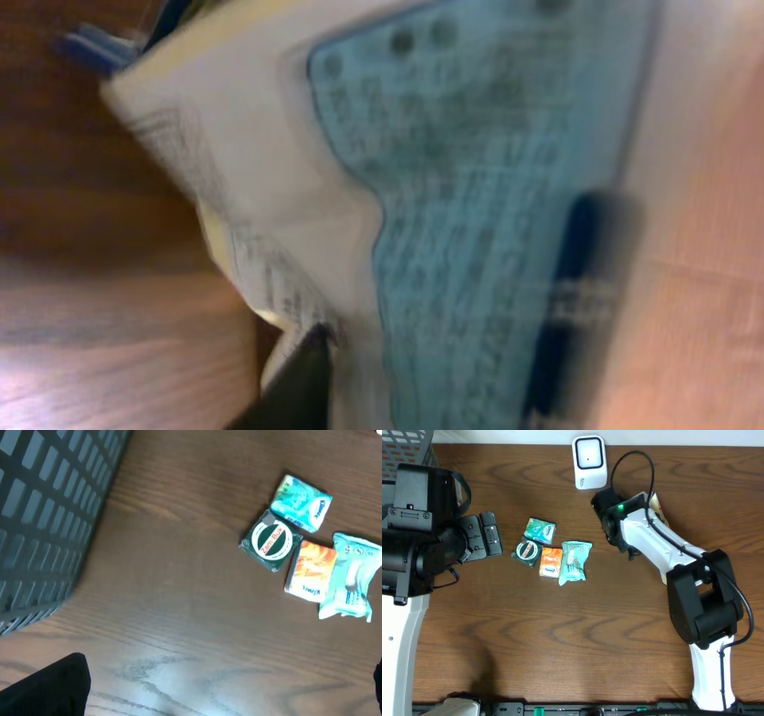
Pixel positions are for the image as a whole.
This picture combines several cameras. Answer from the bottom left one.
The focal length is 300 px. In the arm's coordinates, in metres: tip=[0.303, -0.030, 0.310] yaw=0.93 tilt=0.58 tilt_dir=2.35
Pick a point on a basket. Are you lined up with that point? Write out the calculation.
Basket: at (27, 520)
Spot straight below the gripper: (205, 616)
Offset right in the picture ≈ -0.139 m
Offset up in the picture ≈ 0.080 m
Picture right, in the arm's axes = (cos(yaw), sin(yaw)) = (cos(0.93), sin(0.93)) = (0.598, 0.802)
Picture up, in the arm's axes = (-sin(yaw), cos(yaw)) = (-0.802, 0.598)
Move = offset right * picture right + offset up * picture up = -0.139 * (0.598, 0.802) + 0.080 * (-0.802, 0.598) = (-0.147, -0.064) m
Goal = tip + move = (0.303, -0.030) + (-0.147, -0.064) = (0.156, -0.094) m
Length of the move = sqrt((-0.147)^2 + (-0.064)^2) = 0.160 m
Lined up (within 0.02 m)? 0.160 >= 0.02, so no
